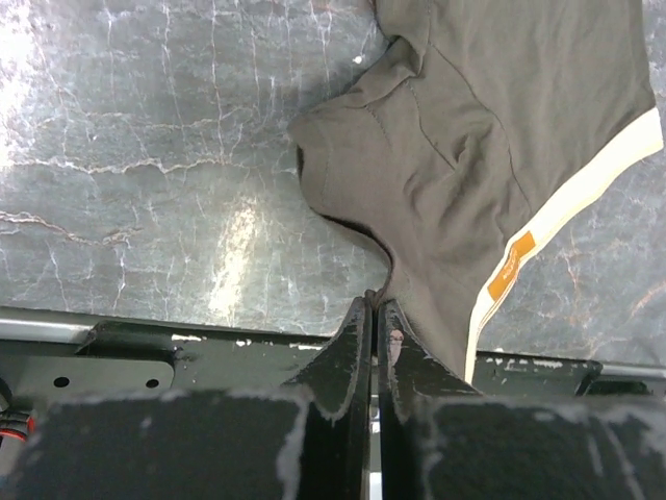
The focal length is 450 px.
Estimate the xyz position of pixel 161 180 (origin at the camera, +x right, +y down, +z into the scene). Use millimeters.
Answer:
(-78, -32, 217)

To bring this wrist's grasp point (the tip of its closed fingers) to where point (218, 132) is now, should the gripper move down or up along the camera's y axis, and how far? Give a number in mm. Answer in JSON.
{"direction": "up", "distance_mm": 74}

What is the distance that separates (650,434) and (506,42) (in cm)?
27.2

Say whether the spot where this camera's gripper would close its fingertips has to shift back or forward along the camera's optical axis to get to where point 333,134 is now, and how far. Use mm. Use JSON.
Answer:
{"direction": "forward", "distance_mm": 84}

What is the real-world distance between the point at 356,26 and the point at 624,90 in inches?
8.38

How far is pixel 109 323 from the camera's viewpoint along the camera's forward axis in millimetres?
237

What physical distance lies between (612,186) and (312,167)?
26.0 centimetres

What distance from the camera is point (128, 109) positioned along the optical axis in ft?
0.657

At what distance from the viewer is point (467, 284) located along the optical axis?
0.979 ft

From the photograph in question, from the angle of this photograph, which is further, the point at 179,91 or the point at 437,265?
the point at 437,265

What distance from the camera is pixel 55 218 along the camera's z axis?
8.17 inches

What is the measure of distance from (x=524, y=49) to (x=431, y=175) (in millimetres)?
95

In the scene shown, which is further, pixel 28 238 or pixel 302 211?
pixel 302 211

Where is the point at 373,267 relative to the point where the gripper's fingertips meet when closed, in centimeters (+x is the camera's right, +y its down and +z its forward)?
(1.1, -0.8, 13.5)

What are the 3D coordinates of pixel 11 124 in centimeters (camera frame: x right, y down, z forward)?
(-12.4, -4.9, 18.9)

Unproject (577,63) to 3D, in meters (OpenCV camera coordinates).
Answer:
(0.159, -0.122, 0.277)

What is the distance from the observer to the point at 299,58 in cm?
21.6

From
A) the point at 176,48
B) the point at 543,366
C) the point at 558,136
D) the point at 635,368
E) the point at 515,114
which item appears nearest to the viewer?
the point at 176,48

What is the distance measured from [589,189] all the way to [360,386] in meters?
0.323

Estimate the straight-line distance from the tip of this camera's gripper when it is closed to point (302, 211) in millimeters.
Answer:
113

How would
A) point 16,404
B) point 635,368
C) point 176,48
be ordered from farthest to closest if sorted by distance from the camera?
point 635,368 → point 16,404 → point 176,48

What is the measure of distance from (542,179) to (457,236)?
7.8 centimetres

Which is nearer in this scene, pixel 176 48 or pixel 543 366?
pixel 176 48

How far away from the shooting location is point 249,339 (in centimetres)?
27.0

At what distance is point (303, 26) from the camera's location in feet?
0.693

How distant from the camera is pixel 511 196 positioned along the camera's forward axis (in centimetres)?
29.1

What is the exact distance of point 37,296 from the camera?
21.9 centimetres
